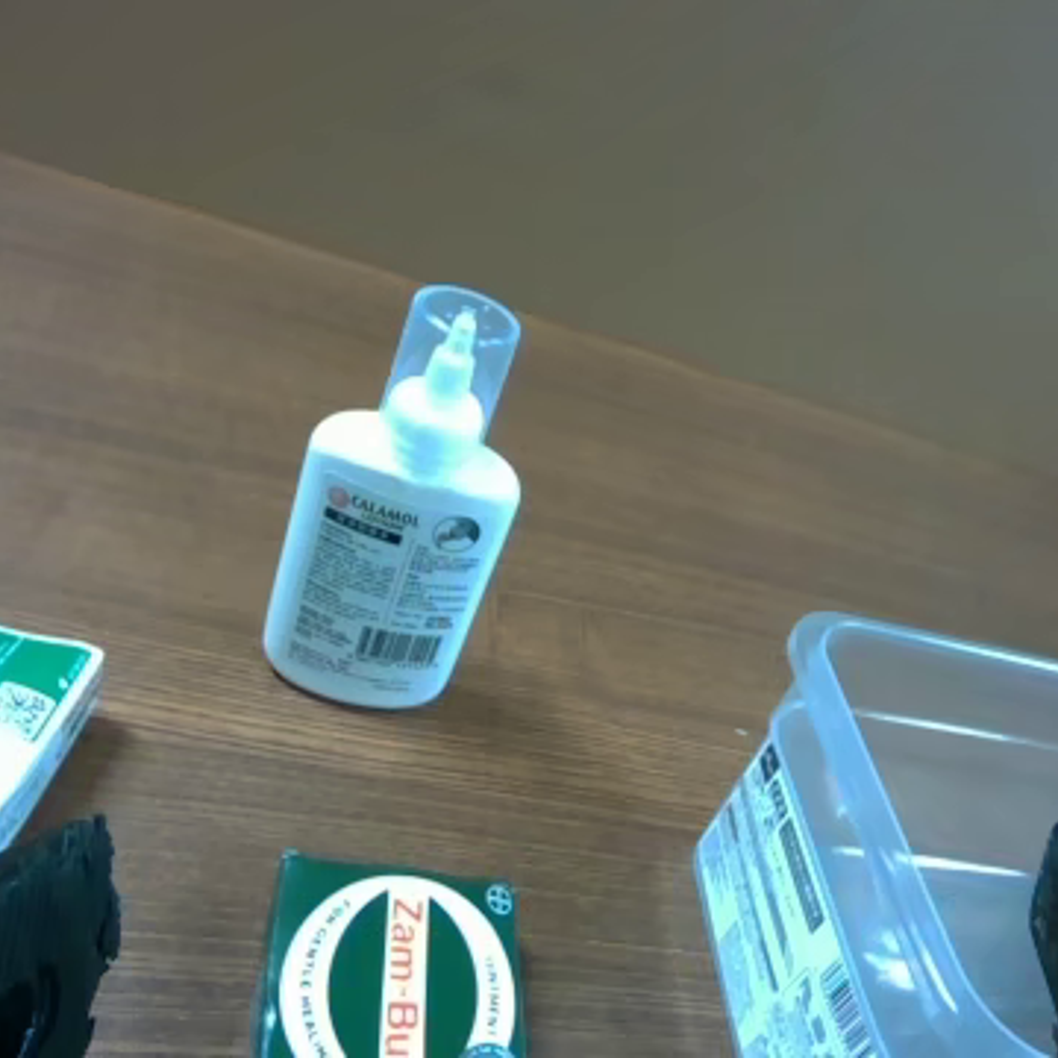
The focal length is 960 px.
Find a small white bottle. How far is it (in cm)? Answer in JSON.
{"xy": [407, 504], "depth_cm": 26.5}
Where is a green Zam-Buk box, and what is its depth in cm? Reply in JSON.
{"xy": [392, 956], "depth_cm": 22.4}
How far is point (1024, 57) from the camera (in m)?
0.539
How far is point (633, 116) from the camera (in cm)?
53.9
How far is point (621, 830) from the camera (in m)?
0.316
